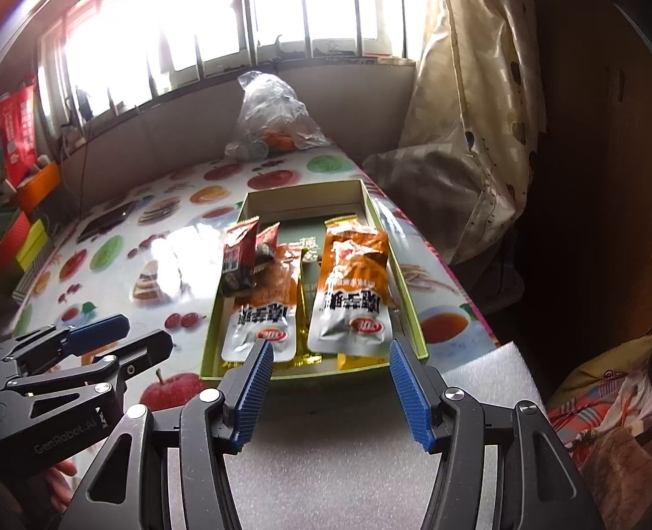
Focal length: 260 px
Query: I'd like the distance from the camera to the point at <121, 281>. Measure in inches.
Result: approx. 10.9 in
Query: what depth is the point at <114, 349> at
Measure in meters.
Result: approx. 0.096 m
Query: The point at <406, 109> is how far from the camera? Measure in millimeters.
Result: approx. 640 mm
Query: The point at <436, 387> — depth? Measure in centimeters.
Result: approx. 7.6 cm
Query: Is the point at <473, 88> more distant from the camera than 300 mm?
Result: yes
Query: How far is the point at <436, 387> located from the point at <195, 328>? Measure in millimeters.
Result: approx. 212 mm
